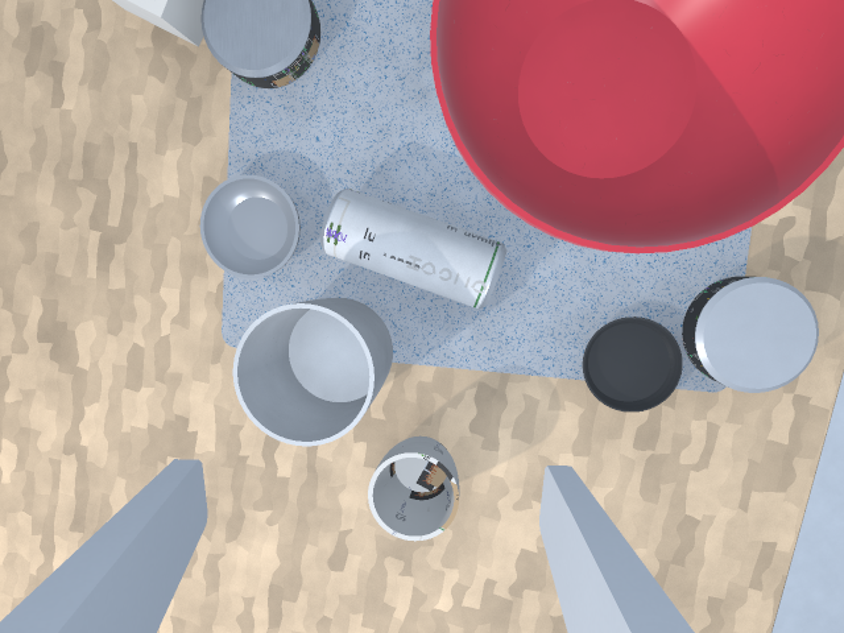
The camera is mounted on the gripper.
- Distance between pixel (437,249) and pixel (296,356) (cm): 15.7
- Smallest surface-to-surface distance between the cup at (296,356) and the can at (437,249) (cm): 2.9
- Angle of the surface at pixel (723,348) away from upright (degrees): 90
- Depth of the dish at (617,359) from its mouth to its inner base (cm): 1.0
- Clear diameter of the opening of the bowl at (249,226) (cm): 7.6
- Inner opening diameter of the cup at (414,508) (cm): 6.0
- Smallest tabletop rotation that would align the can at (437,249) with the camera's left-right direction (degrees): 20
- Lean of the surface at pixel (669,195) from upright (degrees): 42
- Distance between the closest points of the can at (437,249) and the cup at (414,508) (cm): 11.0
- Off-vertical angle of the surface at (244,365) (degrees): 1
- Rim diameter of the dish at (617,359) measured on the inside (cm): 7.3
